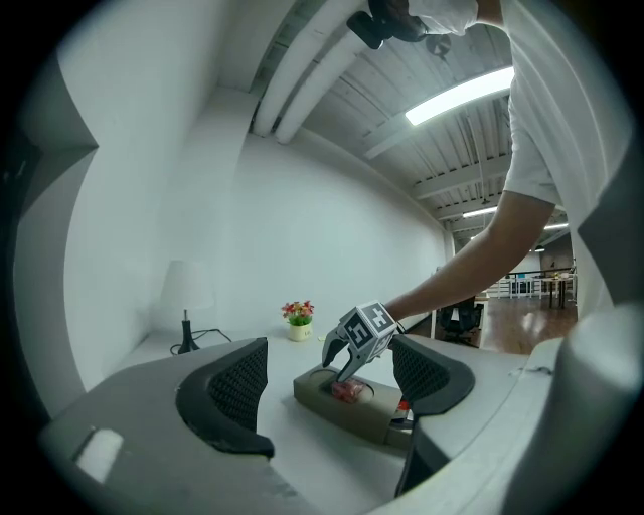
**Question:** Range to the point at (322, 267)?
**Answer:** 144.3 cm

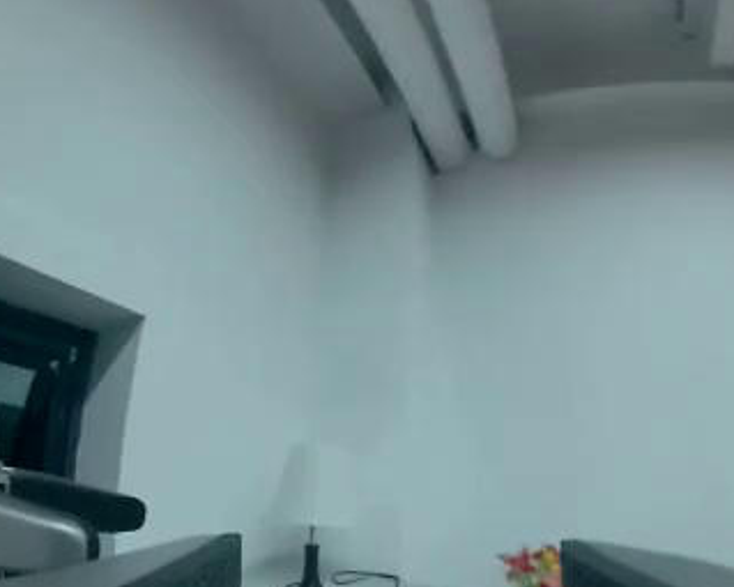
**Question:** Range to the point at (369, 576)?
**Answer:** 74.7 cm

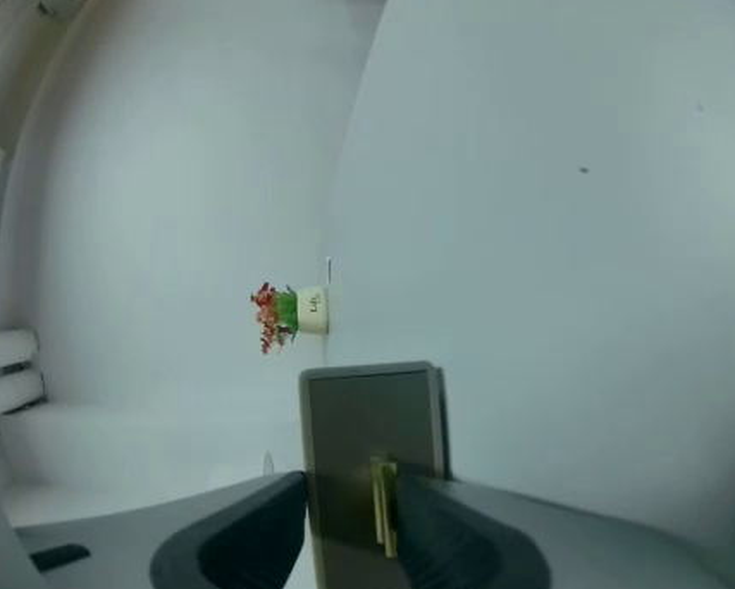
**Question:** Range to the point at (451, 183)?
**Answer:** 11.8 cm

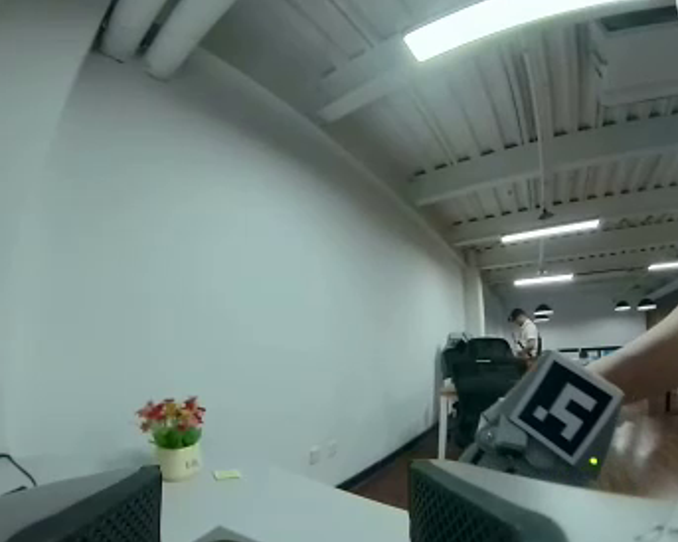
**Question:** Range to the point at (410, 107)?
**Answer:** 231.1 cm

